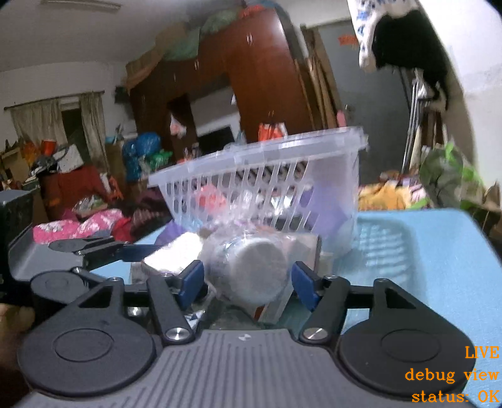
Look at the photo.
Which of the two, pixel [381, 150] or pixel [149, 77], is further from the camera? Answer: Pixel [149, 77]
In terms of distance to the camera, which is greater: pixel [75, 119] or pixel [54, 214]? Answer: Pixel [75, 119]
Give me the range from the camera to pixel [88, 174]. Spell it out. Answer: Nine feet
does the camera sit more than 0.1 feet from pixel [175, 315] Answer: Yes
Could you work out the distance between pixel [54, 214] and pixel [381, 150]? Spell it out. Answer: Thirteen feet
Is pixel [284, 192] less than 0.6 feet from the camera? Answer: No
